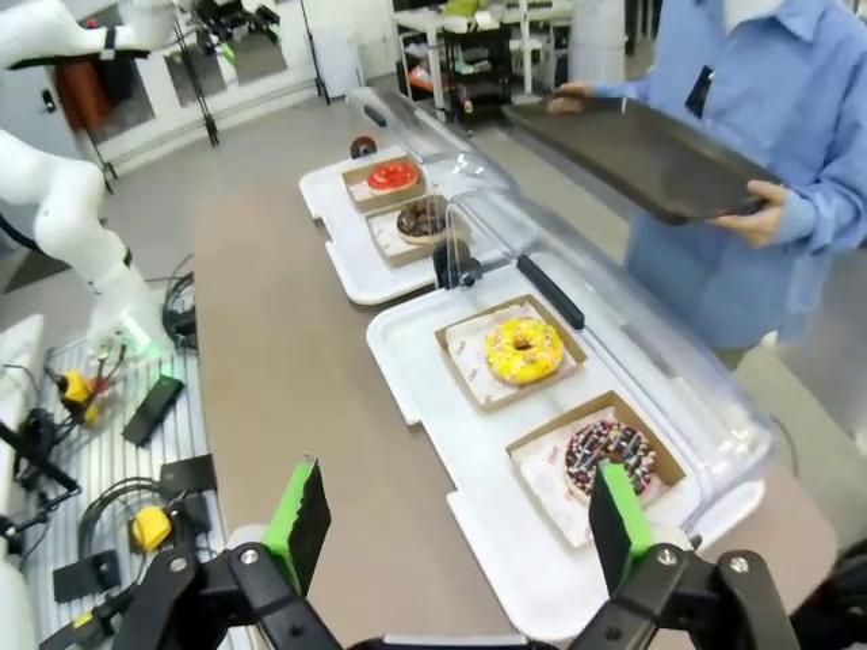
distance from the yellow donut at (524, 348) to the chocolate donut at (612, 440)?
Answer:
6.7 in
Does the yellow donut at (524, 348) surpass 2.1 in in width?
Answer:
yes
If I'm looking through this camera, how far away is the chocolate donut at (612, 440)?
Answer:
18.5 in
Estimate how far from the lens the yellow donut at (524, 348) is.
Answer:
23.5 in
